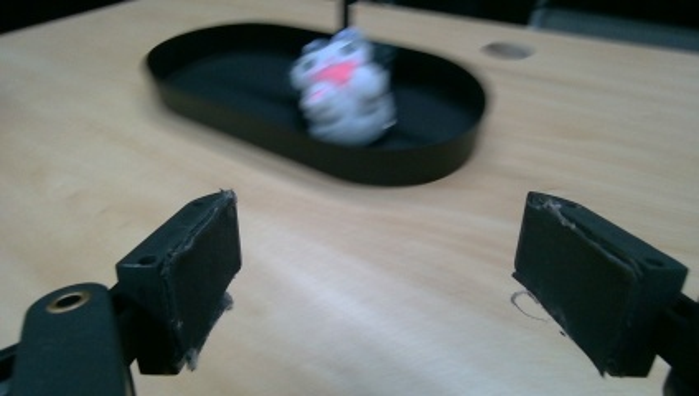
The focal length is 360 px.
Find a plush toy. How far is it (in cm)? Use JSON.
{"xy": [338, 78], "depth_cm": 23.2}
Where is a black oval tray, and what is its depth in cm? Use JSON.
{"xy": [220, 68], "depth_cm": 35.2}
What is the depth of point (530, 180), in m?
0.23
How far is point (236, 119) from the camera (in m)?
0.24
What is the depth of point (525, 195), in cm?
21.6
